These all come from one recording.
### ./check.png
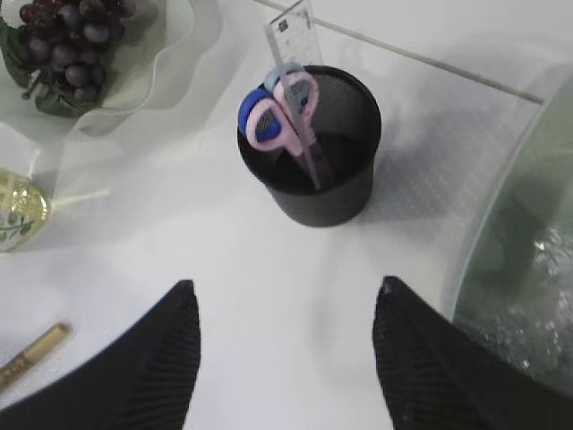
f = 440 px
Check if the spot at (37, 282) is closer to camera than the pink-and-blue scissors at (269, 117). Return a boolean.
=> False
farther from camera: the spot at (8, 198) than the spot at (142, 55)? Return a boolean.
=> False
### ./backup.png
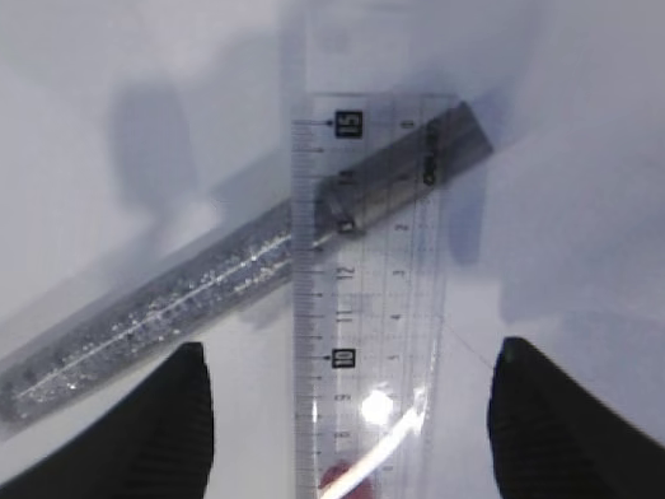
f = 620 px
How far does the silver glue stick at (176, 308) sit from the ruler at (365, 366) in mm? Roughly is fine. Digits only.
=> 46
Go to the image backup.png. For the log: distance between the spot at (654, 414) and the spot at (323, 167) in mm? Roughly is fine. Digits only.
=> 101
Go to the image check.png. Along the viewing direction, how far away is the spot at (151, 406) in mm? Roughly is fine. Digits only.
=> 82
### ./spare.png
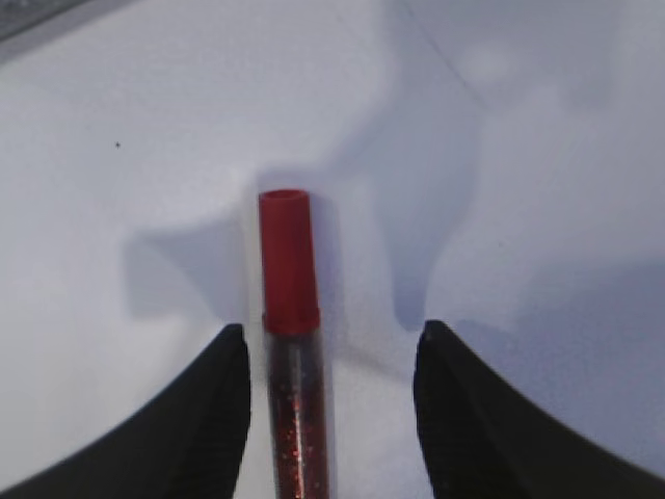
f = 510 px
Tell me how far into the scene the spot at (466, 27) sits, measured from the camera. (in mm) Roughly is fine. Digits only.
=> 112
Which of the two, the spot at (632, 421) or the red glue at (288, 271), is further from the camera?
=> spot at (632, 421)
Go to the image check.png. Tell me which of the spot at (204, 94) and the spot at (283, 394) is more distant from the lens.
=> spot at (204, 94)
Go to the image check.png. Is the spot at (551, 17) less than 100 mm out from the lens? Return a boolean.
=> False
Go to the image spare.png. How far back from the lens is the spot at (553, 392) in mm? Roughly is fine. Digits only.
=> 135
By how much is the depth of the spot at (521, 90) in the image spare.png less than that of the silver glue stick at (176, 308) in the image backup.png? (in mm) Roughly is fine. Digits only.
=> 23
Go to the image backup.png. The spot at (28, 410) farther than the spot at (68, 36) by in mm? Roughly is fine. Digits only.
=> 26
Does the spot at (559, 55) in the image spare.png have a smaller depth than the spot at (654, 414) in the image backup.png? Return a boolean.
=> True
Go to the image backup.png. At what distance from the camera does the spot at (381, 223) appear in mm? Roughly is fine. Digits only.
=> 134
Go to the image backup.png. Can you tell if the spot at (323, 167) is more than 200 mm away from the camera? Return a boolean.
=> False
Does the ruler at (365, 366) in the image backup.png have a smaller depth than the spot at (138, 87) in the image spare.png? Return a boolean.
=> False
